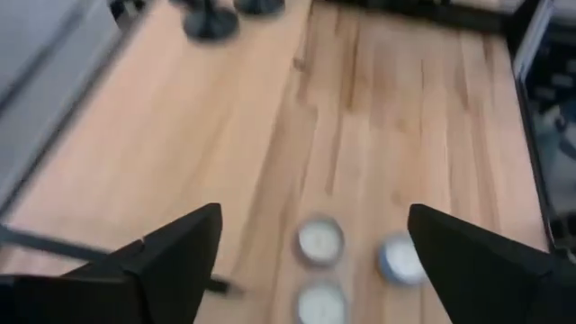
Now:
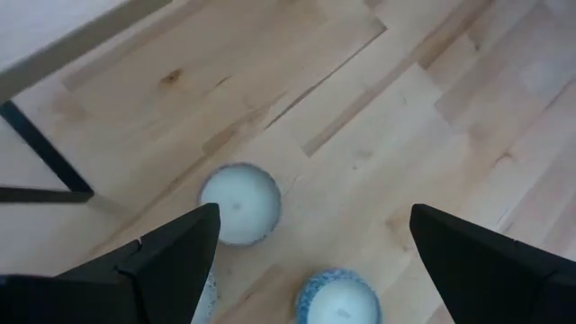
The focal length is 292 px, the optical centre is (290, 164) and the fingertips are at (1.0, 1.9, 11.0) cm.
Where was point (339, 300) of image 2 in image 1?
[399, 252]
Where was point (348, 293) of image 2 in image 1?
[402, 248]
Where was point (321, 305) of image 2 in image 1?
[393, 260]
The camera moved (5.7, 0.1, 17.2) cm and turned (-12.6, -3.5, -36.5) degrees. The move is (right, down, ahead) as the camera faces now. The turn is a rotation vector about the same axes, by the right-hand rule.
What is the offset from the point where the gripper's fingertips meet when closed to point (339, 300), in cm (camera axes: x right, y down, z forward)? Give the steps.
Same point in image 1: (399, 252)
Lens distortion: small
Corrected for the turn = (399, 252) rotated by (12.6, 3.5, 36.5) degrees = (359, 240)
Shift in y = 240 − 300 = -60 px
Pixels from centre = 240 − 164 = 76 px
Depth = (focal length × move down − pixels from centre × move ahead) / shift = (292 × 0.1 − 76 × 17.2) / (-60) = (29.2 − 1307.2) / (-60) = -1278 / (-60) = 21.3 cm
Right of the camera = (x − centre x) × depth / focal length = (339 − 290) × 21.3 / 292 = 3.6 cm
Down from the camera = (y − centre y) × depth / focal length = (300 − 164) × 21.3 / 292 = 9.9 cm
Offset = (right, down, depth) − fingertips = (3.6, 9.9, 21.3) − (1.0, 1.9, 11.0) = (2.6, 8.0, 10.3) cm
Is that point where the fingertips would close? no
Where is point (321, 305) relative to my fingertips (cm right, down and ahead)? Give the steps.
Same point in image 1: (393, 260)
Lens distortion: small
Corrected for the turn = (393, 260) rotated by (12.6, 3.5, 36.5) degrees = (350, 242)
Shift in y = 242 − 305 = -63 px
Pixels from centre = 242 − 164 = 78 px
Depth = (focal length × move down − pixels from centre × move ahead) / shift = (292 × 0.1 − 78 × 17.2) / (-63) = (29.2 − 1341.6) / (-63) = -1312.4 / (-63) = 20.8 cm
Right of the camera = (x − centre x) × depth / focal length = (321 − 290) × 20.8 / 292 = 2.2 cm
Down from the camera = (y − centre y) × depth / focal length = (305 − 164) × 20.8 / 292 = 10.0 cm
Offset = (right, down, depth) − fingertips = (2.2, 10.0, 20.8) − (1.0, 1.9, 11.0) = (1.2, 8.1, 9.8) cm
Is that point where the fingertips would close? no
